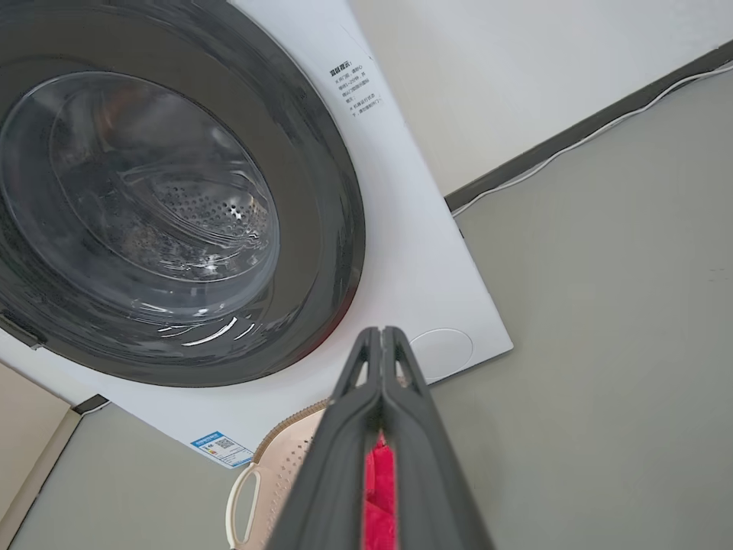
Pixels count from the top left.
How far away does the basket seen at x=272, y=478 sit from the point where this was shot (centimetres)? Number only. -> 57
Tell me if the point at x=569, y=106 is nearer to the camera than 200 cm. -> Yes
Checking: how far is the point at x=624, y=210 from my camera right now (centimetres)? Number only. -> 76
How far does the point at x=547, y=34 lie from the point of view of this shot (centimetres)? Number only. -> 93
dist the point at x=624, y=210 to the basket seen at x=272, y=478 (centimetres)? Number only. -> 84
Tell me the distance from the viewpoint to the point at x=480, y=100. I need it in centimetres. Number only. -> 99
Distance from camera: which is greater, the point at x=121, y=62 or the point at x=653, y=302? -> point at x=653, y=302
